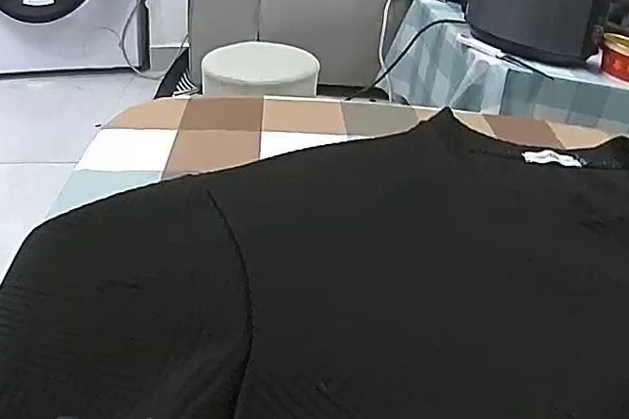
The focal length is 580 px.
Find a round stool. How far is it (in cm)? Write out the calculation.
Position in the image: (260, 70)
Edges: (201, 70), (319, 68)
Size in pixels = sqrt((319 - 201)^2 + (70 - 68)^2) = 118 px
True size: about 29.6 cm
Distance = focal length * true size / size in pixels = 580 * 29.6 / 118 = 145.5 cm
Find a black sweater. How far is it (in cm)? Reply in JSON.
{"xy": [418, 331], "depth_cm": 26.4}
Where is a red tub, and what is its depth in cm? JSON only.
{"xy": [627, 56], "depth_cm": 101.6}
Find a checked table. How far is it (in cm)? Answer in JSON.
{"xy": [231, 126], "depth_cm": 42.4}
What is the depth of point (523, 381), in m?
0.244
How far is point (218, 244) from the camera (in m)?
0.300
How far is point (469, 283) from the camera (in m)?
0.292
